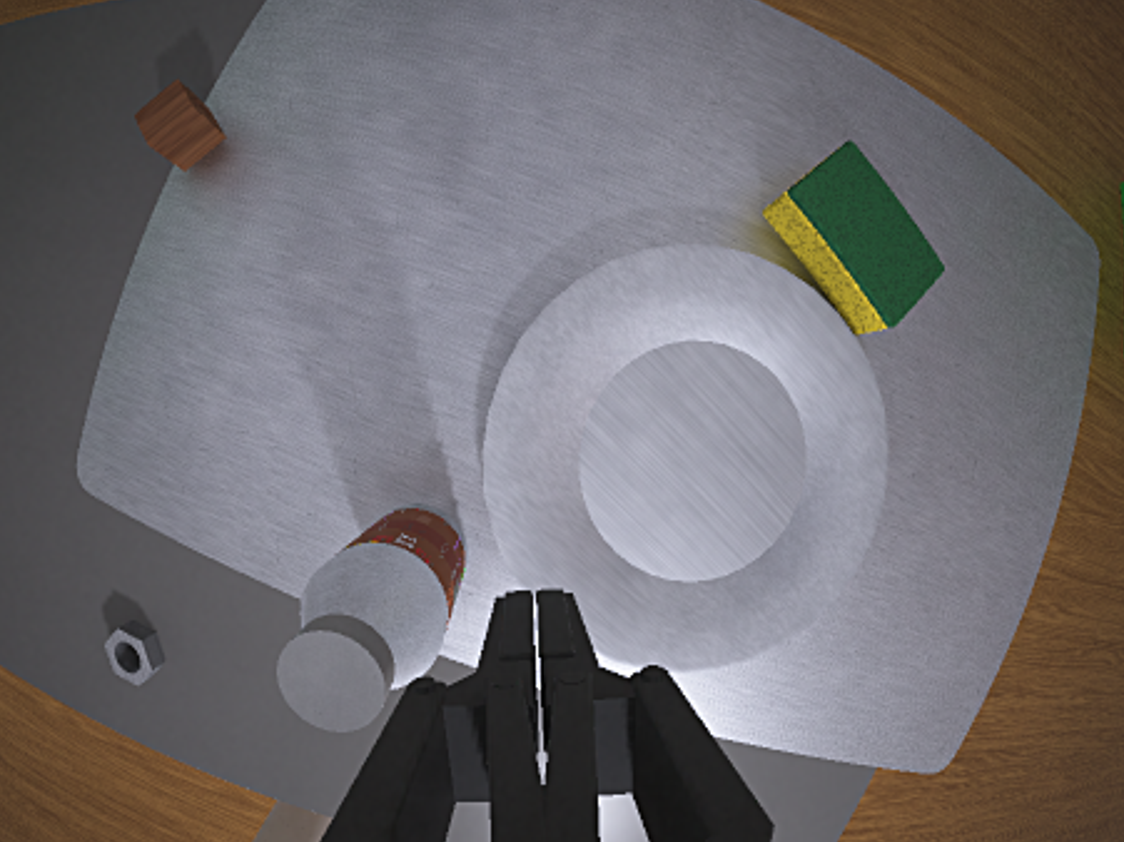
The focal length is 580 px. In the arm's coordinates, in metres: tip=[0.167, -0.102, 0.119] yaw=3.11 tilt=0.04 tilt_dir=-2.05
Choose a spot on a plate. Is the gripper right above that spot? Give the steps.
Plate: pixel (686, 457)
Spot straight below the gripper: (527, 543)
Gap right in the picture ≈ 0.081 m
Gap up in the picture ≈ 0.036 m
Picture right, in the arm's axes = (cos(yaw), sin(yaw)) = (cos(3.11), sin(3.11)) = (-1.000, 0.032)
Picture up, in the arm's axes = (-sin(yaw), cos(yaw)) = (-0.032, -1.000)
Move = gap right * picture right + gap up * picture up = 0.081 * (-1.000, 0.032) + 0.036 * (-0.032, -1.000) = (-0.082, -0.033) m
Target = tip + move = (0.167, -0.102) + (-0.082, -0.033) = (0.085, -0.135) m
Distance to move = sqrt((-0.082)^2 + (-0.033)^2) = 0.088 m
Lined up (within 0.02 m)? 0.088 >= 0.02, so no
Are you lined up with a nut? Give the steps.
Nut: pixel (128, 658)
Spot straight below the gripper: (527, 543)
Gap right in the picture ≈ -0.244 m
Gap up in the picture ≈ -0.071 m
Picture right, in the arm's axes = (cos(yaw), sin(yaw)) = (cos(3.11), sin(3.11)) = (-1.000, 0.032)
Picture up, in the arm's axes = (-sin(yaw), cos(yaw)) = (-0.032, -1.000)
Move = gap right * picture right + gap up * picture up = -0.244 * (-1.000, 0.032) + (-0.071) * (-0.032, -1.000) = (0.246, 0.063) m
Target = tip + move = (0.167, -0.102) + (0.246, 0.063) = (0.413, -0.039) m
Distance to move = sqrt(0.246^2 + 0.063^2) = 0.254 m
Lined up (within 0.02 m)? 0.254 >= 0.02, so no
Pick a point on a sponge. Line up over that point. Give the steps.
Sponge: pixel (856, 240)
Spot straight below the gripper: (527, 543)
Gap right in the picture ≈ 0.168 m
Gap up in the picture ≈ 0.139 m
Picture right, in the arm's axes = (cos(yaw), sin(yaw)) = (cos(3.11), sin(3.11)) = (-1.000, 0.032)
Picture up, in the arm's axes = (-sin(yaw), cos(yaw)) = (-0.032, -1.000)
Move = gap right * picture right + gap up * picture up = 0.168 * (-1.000, 0.032) + 0.139 * (-0.032, -1.000) = (-0.172, -0.134) m
Target = tip + move = (0.167, -0.102) + (-0.172, -0.134) = (-0.005, -0.236) m
Distance to move = sqrt((-0.172)^2 + (-0.134)^2) = 0.218 m
Already lined up (within 0.02 m)? 0.218 >= 0.02, so no
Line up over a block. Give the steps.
Block: pixel (180, 125)
Spot straight below the gripper: (527, 543)
Gap right in the picture ≈ -0.168 m
Gap up in the picture ≈ 0.223 m
Picture right, in the arm's axes = (cos(yaw), sin(yaw)) = (cos(3.11), sin(3.11)) = (-1.000, 0.032)
Picture up, in the arm's axes = (-sin(yaw), cos(yaw)) = (-0.032, -1.000)
Move = gap right * picture right + gap up * picture up = -0.168 * (-1.000, 0.032) + 0.223 * (-0.032, -1.000) = (0.161, -0.228) m
Target = tip + move = (0.167, -0.102) + (0.161, -0.228) = (0.328, -0.330) m
Distance to move = sqrt(0.161^2 + (-0.228)^2) = 0.279 m
Already lined up (within 0.02 m)? 0.279 >= 0.02, so no
